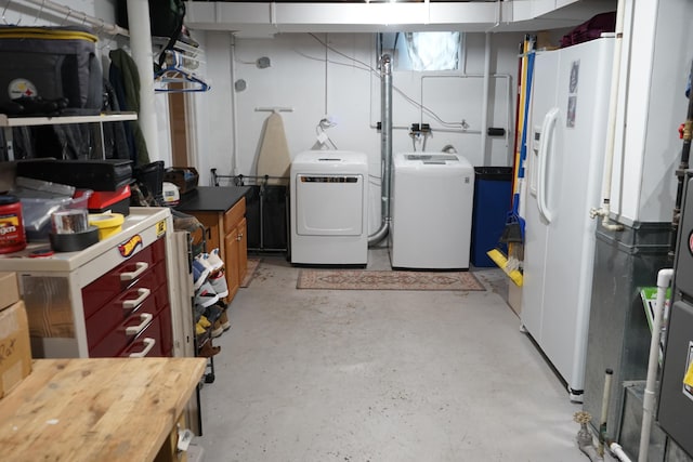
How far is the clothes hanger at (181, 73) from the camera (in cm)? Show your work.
Opposite edges: (154, 88), (210, 88)
Real size ≈ 37.6 cm
Size in the image = 210 - 154 = 56 px
Focal length ≈ 560 px
Distance = focal length * real size / size in the image = 560 * 37.6 / 56 = 376.0 cm
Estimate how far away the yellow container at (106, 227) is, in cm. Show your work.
Opposite edges: (88, 220), (124, 220)
Real size ≈ 12.4 cm
Size in the image = 124 - 88 = 36 px
Distance = focal length * real size / size in the image = 560 * 12.4 / 36 = 192.9 cm
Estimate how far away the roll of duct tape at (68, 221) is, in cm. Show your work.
Opposite edges: (51, 221), (88, 221)
Real size ≈ 11.4 cm
Size in the image = 88 - 51 = 37 px
Distance = focal length * real size / size in the image = 560 * 11.4 / 37 = 172.5 cm
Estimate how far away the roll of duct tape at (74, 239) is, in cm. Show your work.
Opposite edges: (50, 244), (99, 236)
Real size ≈ 15.1 cm
Size in the image = sqrt((99 - 50)^2 + (244 - 236)^2) = 50 px
Distance = focal length * real size / size in the image = 560 * 15.1 / 50 = 169.1 cm
